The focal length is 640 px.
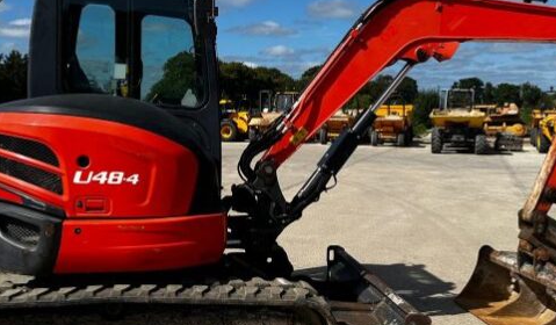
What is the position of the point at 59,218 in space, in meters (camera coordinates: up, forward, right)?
(-0.35, 3.94, -1.36)

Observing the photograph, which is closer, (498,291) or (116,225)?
(116,225)

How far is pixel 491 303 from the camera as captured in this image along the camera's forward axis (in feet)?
19.9

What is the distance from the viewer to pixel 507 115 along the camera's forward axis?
30.7 m

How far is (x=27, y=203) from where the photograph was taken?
13.1 ft

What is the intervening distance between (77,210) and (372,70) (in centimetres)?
255

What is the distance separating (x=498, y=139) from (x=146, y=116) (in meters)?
25.0

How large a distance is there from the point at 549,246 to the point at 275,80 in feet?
236

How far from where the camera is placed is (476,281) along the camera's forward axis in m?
6.30

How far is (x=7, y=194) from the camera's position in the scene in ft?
13.3

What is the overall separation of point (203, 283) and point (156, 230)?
534 mm

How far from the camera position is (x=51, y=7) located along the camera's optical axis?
4251 millimetres

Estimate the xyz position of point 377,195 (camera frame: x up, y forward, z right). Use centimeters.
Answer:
(-68, 1337, 206)

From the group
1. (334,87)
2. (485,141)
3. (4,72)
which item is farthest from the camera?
(4,72)

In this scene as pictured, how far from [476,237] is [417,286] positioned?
2946mm

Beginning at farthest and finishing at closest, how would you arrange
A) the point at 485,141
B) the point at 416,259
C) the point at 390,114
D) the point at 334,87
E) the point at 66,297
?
the point at 390,114 > the point at 485,141 > the point at 416,259 > the point at 334,87 > the point at 66,297

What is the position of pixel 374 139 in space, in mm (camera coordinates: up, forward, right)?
(1035, 29220, 4362)

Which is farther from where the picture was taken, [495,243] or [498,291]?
[495,243]

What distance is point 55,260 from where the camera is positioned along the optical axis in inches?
156

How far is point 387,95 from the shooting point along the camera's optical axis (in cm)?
536

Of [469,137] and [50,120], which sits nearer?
[50,120]

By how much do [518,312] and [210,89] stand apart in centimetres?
344

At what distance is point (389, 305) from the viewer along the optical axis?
470cm
